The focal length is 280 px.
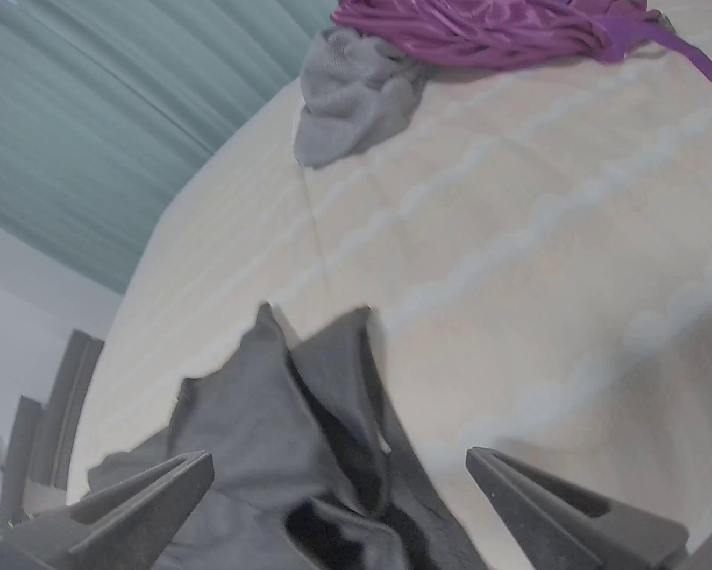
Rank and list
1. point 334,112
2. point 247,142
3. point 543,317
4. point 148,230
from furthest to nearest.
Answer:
point 148,230 > point 247,142 > point 334,112 > point 543,317

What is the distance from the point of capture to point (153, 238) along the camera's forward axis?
1069 millimetres

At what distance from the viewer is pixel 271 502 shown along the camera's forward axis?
118 mm

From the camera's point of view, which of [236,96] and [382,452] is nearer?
[382,452]

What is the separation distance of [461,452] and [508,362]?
0.147 feet

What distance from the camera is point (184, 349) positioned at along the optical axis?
0.988 feet

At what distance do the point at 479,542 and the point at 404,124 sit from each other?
1.027 ft

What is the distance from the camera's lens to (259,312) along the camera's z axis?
222 mm

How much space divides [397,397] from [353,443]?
0.032 m

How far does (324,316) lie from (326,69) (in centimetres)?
25.8

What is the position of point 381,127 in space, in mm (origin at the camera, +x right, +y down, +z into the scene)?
(26, -151, 254)

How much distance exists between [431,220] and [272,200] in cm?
24.7

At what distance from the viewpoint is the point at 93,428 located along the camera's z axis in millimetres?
453

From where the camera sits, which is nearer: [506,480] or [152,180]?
[506,480]

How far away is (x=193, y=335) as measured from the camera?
0.304 metres

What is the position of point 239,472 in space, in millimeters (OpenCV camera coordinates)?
(-66, 107, 130)

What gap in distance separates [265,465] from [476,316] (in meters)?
0.133

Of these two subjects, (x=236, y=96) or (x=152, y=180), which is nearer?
(x=236, y=96)

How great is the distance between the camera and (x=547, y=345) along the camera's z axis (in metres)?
0.107

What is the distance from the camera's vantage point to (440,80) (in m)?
0.280

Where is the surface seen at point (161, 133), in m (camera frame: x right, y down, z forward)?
(-1.050, -0.873, 1.239)

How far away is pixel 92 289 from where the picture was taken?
5.810ft

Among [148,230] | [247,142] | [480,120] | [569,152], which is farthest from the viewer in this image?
[148,230]
